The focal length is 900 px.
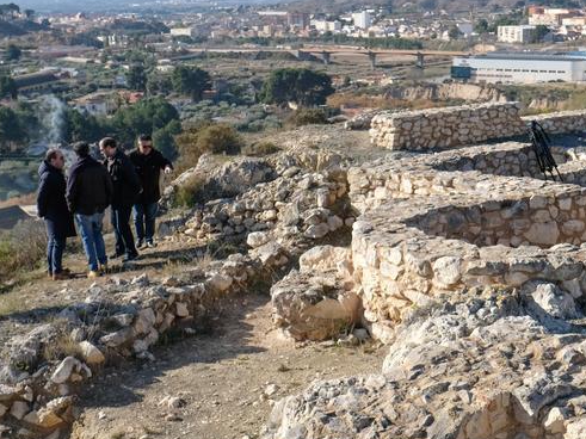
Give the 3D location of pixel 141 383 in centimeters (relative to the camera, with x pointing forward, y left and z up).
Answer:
(777, 127, -139)

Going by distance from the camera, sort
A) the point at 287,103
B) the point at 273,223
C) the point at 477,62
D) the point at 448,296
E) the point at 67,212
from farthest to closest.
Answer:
the point at 477,62, the point at 287,103, the point at 273,223, the point at 67,212, the point at 448,296

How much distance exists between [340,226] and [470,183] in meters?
1.97

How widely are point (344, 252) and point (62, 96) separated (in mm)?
62252

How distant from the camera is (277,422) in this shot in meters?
5.88

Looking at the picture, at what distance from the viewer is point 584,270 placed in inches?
286

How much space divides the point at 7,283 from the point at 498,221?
598 centimetres

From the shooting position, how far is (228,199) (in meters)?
13.6

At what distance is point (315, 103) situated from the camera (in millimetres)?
45373

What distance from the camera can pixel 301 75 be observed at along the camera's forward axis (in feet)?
167

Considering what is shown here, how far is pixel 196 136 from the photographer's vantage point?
18.5m

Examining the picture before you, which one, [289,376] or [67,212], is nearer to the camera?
[289,376]

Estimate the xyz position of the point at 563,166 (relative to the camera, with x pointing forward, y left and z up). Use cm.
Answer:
(1384, -424, 84)

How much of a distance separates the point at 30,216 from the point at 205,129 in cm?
876

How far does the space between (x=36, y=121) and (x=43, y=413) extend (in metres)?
47.9

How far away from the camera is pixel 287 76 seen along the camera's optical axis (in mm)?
51726

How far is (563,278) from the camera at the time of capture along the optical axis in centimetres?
721

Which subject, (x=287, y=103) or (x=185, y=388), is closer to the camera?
(x=185, y=388)

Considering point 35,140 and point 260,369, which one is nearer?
point 260,369

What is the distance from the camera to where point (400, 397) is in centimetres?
522

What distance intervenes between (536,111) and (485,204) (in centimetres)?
1319

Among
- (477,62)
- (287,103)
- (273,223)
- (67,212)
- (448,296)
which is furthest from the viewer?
(477,62)

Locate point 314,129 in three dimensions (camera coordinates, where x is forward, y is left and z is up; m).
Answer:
(17.82, -0.45, 1.76)
